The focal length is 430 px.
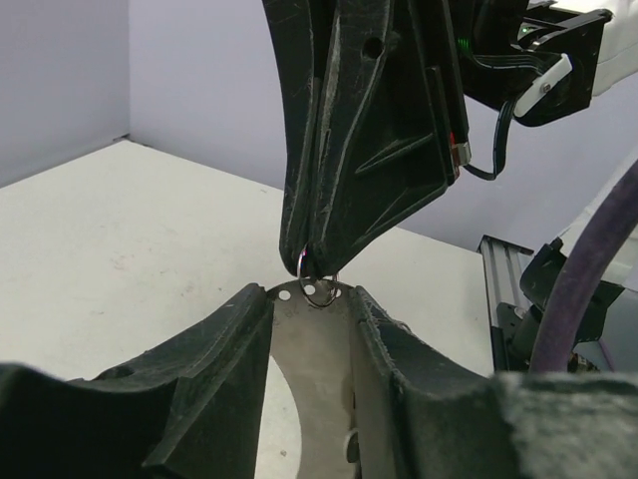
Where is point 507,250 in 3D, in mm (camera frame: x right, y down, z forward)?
(339, 21, 771)

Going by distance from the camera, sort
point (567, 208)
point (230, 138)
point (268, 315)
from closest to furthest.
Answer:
point (268, 315) → point (567, 208) → point (230, 138)

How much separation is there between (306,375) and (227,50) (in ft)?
2.397

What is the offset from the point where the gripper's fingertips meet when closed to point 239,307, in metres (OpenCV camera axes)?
(-0.017, 0.000, -0.034)

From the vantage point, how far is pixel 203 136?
86.0 cm

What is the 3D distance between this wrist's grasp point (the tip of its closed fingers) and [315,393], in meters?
0.046

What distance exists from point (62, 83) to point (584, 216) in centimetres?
77.7

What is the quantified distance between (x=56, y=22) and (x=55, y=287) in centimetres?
43.9

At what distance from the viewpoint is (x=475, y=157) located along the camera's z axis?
2.393 feet

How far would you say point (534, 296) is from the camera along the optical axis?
1.544ft

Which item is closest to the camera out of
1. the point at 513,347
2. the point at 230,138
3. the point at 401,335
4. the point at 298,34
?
the point at 401,335

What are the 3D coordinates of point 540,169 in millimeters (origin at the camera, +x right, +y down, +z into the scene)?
(368, -116, 712)

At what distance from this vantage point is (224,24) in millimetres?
746

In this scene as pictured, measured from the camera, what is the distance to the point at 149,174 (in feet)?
2.436

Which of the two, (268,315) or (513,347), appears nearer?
(268,315)

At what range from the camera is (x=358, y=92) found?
0.148 metres

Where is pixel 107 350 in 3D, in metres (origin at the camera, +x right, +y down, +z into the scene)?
(-0.203, 0.107, 0.410)

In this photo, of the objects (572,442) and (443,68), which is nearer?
(572,442)

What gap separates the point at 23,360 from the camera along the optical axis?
381mm

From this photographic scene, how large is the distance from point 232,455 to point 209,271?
474 millimetres

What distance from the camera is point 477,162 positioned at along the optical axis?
0.733 m

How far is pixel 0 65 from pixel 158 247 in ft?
1.125

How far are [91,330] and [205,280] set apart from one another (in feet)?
0.465

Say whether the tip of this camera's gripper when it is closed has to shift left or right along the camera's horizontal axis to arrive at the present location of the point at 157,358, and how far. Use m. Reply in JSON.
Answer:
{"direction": "left", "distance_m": 0.026}

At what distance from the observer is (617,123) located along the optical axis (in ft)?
2.127

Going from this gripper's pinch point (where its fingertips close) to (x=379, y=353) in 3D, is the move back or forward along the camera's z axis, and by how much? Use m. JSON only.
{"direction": "back", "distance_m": 0.064}
